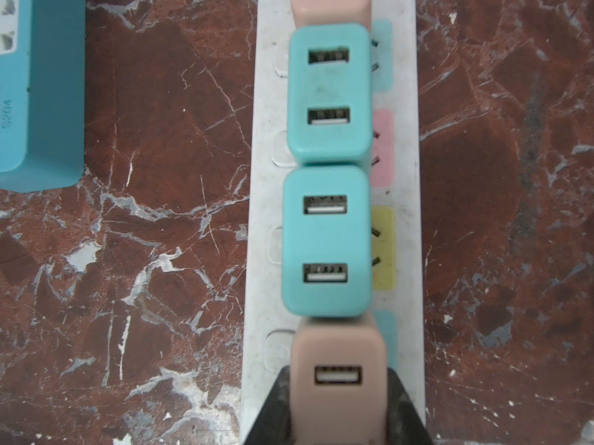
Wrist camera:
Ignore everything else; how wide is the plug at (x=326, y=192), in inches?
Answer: 1.0 in.
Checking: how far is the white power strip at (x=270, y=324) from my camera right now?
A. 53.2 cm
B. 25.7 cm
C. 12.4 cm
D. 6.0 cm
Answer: C. 12.4 cm
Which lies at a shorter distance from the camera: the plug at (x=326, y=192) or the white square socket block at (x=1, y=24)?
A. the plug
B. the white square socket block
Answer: A. the plug
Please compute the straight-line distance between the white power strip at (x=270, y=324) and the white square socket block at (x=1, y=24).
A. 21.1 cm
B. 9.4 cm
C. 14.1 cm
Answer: A. 21.1 cm
